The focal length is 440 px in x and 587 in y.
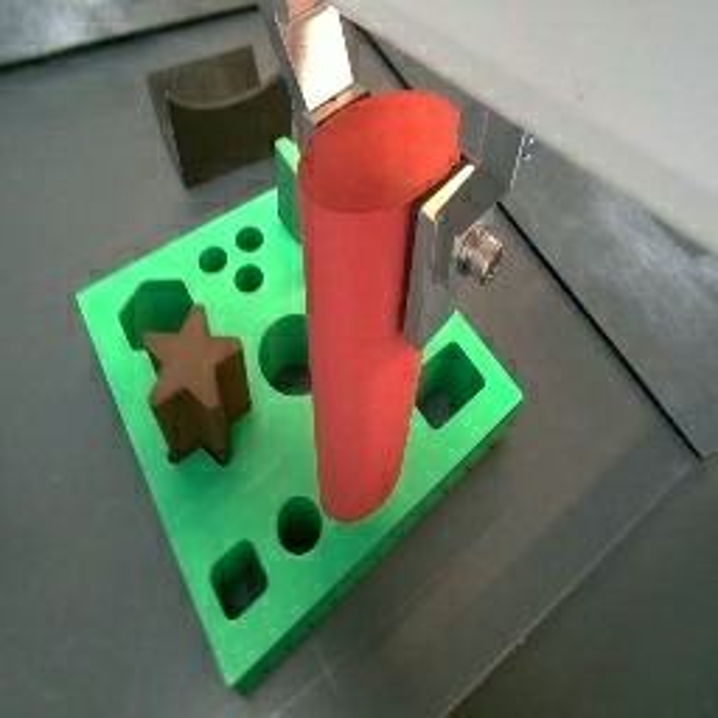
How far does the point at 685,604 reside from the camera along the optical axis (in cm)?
22.1

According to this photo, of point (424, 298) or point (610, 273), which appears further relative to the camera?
point (610, 273)

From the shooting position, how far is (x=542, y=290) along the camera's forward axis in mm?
421

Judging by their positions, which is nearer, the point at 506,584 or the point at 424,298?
the point at 424,298

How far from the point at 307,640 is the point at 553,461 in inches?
8.34

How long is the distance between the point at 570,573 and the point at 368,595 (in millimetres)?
144

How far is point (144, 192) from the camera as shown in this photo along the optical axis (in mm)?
435

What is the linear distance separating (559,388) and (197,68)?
443 mm

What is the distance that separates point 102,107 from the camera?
48.7cm

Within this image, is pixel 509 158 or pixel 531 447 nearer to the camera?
pixel 509 158

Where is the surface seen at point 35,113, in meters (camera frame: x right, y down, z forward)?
(-0.343, -0.203, 0.473)

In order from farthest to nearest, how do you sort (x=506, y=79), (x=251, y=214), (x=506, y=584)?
1. (x=251, y=214)
2. (x=506, y=584)
3. (x=506, y=79)

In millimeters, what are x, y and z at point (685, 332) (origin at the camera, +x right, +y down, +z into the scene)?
(282, -19, 365)

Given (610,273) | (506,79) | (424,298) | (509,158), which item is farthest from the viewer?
(610,273)

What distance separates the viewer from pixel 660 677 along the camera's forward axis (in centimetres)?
19.3

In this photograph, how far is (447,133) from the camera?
139 mm

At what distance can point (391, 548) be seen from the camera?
303 millimetres

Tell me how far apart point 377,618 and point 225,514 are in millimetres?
111

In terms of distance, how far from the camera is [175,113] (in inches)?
15.37

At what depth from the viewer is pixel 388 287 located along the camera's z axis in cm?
14.2

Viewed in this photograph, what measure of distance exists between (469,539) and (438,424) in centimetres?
6.9

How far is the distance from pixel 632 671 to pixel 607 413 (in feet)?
0.642

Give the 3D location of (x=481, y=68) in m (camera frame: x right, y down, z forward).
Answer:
(0.023, -0.039, 0.076)
